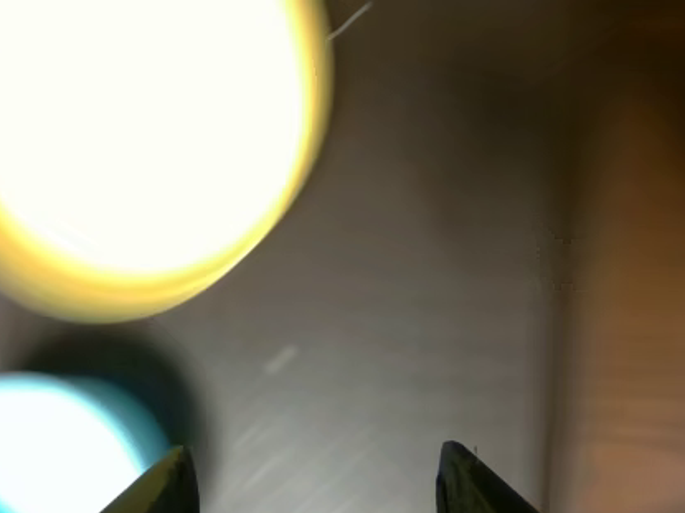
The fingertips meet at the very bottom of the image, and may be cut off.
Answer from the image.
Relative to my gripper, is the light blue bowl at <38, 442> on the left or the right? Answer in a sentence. To grasp the light blue bowl at <38, 442>, the jaws have to slide left.
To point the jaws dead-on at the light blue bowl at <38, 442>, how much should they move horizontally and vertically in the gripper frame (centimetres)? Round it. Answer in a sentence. The alignment correction needed for the light blue bowl at <38, 442> in gripper coordinates is 13 centimetres to the left and 10 centimetres down.
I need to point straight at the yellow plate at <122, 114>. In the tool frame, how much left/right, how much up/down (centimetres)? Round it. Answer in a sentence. The sideways and vertical offset from the gripper's axis to the yellow plate at <122, 114> is 9 centimetres to the left and 4 centimetres up.
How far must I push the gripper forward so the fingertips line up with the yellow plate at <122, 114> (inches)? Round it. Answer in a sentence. For the fingertips to be even with the yellow plate at <122, 114>, the arm must advance 8 inches.
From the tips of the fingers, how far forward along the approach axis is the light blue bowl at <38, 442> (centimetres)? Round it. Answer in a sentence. The fingertips would draw level with the light blue bowl at <38, 442> after a forward move of 13 centimetres.
